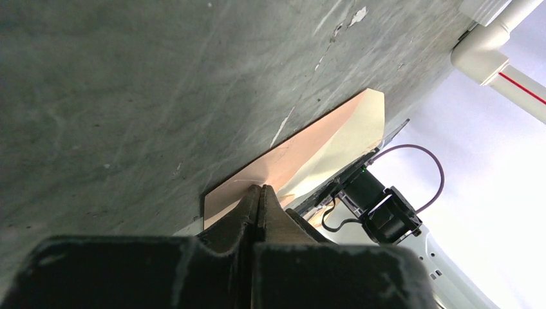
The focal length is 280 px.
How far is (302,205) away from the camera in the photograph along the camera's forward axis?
0.414 metres

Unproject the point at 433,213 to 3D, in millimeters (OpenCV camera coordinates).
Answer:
(435, 154, 746)

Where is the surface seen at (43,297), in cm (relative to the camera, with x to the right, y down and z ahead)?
(-2.5, 1.5, 3.0)

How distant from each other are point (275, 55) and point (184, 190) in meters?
0.055

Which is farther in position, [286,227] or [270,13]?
[286,227]

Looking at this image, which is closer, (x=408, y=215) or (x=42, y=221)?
(x=42, y=221)

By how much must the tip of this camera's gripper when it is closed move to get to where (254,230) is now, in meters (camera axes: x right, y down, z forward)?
(0.001, 0.006, -0.061)

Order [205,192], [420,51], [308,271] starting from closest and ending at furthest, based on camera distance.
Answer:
1. [308,271]
2. [205,192]
3. [420,51]

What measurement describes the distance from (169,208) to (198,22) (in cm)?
6.9

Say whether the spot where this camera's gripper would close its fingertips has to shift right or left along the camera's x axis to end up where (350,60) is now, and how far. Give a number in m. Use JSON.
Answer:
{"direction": "right", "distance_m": 0.038}

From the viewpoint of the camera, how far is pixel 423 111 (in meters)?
0.680

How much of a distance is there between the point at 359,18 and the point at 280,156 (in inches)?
2.76

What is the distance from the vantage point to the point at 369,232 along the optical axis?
49.3cm

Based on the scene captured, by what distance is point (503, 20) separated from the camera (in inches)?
10.72

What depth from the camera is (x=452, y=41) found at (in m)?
0.267

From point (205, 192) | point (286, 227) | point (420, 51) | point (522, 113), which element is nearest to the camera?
point (286, 227)

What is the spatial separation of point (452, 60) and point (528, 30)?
0.374 metres

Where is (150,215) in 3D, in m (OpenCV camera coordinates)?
(-0.040, 0.020, 0.092)

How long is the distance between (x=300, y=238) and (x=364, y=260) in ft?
0.154

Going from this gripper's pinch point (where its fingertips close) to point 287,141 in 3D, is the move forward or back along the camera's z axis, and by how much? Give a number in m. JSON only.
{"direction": "back", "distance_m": 0.018}

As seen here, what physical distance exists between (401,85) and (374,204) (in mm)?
308

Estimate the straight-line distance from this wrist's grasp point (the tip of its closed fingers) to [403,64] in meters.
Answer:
0.130

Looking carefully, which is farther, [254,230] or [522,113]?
[522,113]

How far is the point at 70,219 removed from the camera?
64 millimetres

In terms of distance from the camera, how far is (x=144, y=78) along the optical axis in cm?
5.0

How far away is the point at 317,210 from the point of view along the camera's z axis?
0.543 metres

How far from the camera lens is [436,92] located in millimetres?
648
